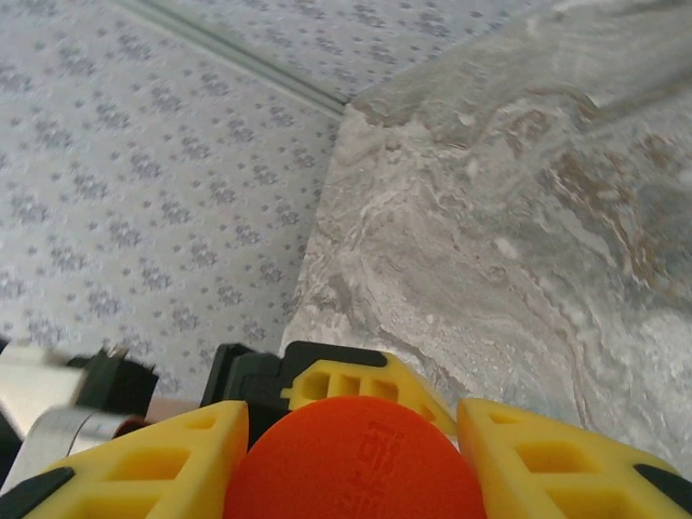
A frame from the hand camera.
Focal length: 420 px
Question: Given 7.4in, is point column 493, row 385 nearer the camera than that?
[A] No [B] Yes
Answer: A

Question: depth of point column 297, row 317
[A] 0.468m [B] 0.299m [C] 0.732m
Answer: C

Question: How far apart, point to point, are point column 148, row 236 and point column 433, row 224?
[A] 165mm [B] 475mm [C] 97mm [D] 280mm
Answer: B

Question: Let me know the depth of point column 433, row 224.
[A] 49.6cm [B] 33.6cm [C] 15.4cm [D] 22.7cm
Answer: A

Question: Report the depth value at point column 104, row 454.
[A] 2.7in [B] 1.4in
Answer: A

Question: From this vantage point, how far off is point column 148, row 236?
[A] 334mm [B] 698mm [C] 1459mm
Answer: B

